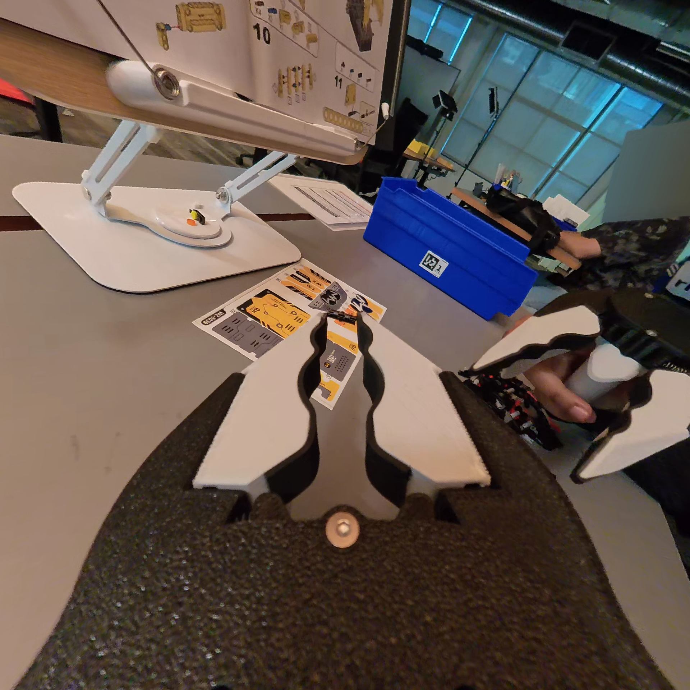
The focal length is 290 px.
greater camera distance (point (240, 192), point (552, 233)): Point (552, 233).
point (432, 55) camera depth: 185.1 in.
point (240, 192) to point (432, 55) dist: 254.2 in.
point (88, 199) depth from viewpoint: 9.9 in.
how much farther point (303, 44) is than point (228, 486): 5.8 in.
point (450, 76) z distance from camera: 185.8 in.
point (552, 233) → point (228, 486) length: 69.8 in.
